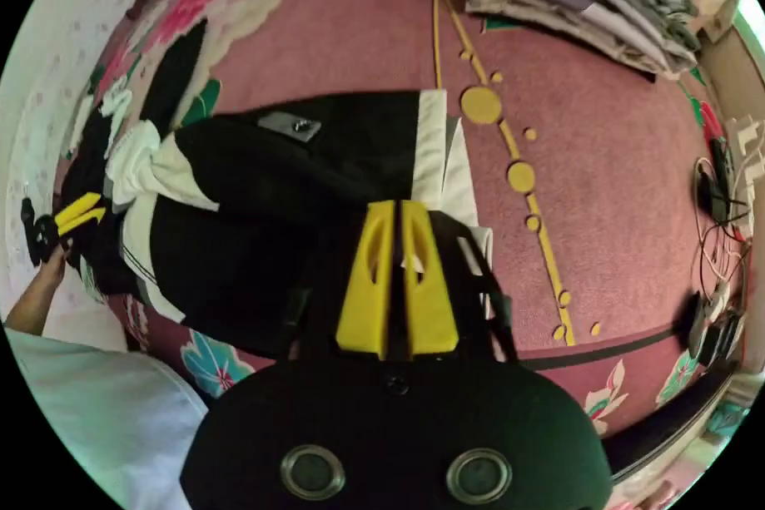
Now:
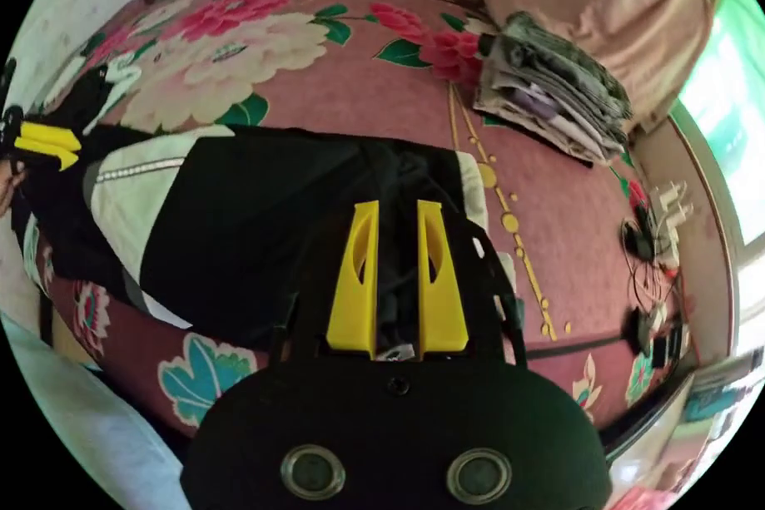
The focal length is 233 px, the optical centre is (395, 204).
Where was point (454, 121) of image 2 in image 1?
[438, 35]
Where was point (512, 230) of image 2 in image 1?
[523, 189]
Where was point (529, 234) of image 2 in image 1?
[553, 192]
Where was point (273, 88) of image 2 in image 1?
[226, 65]
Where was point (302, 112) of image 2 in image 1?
[250, 83]
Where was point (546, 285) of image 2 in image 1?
[573, 271]
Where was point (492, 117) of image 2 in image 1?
[497, 18]
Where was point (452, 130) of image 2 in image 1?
[434, 47]
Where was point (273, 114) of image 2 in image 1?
[223, 95]
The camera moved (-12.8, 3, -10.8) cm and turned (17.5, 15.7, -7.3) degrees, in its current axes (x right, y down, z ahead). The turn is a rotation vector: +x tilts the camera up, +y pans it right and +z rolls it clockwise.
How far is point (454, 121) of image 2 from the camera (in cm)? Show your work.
Match in image 1: (438, 35)
Lens distortion: too large to triangulate
Depth by eye ≈ 47.2 cm
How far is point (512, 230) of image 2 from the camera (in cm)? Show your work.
Match in image 1: (523, 189)
Lens distortion: too large to triangulate
Depth by eye ≈ 36.6 cm
